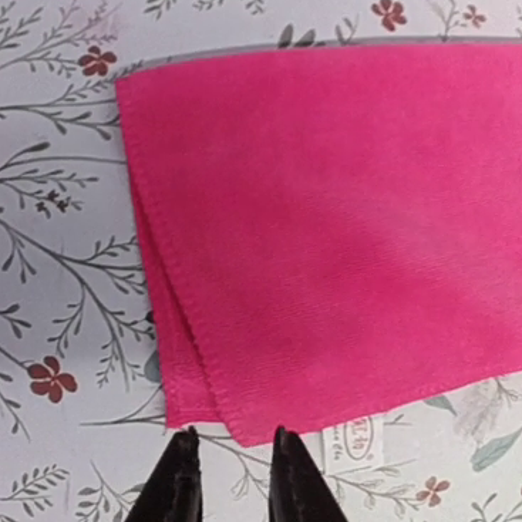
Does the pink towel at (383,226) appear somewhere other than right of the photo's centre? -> No
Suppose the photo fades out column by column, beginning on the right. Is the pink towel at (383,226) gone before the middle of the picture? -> Yes
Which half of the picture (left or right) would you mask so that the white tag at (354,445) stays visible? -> Left
